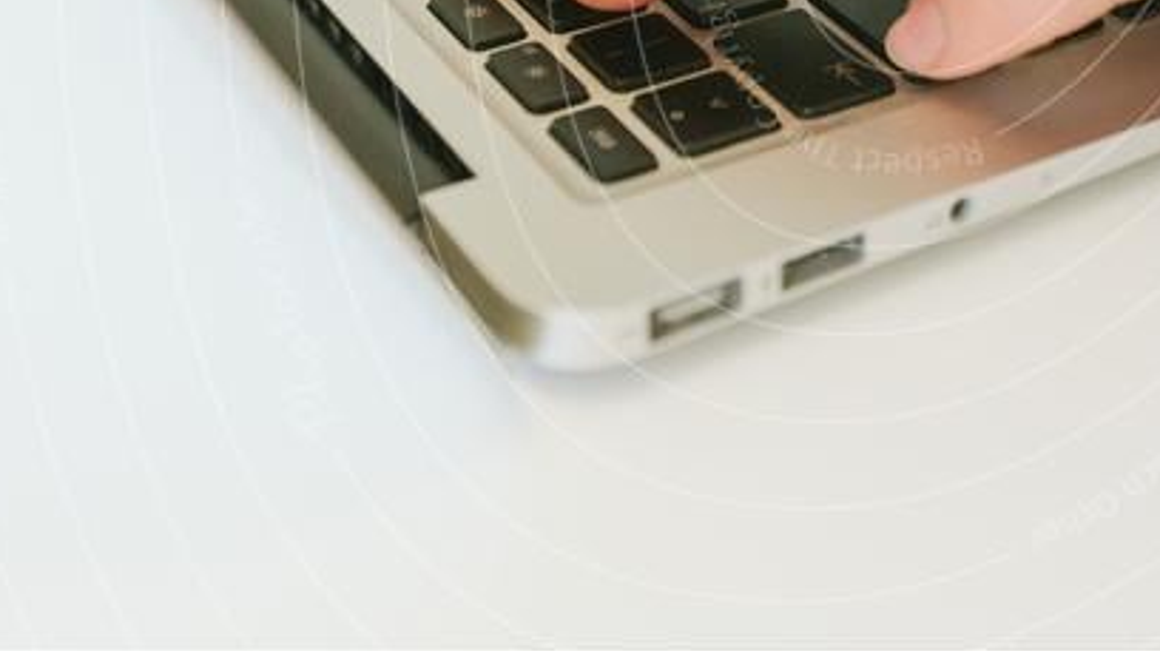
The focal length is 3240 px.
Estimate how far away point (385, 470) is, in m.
0.482
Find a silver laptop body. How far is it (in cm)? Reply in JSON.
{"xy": [430, 69], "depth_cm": 53.1}
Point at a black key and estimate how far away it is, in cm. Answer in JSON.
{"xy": [803, 66], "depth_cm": 53.9}
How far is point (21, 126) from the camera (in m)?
0.541
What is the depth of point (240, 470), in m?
0.483
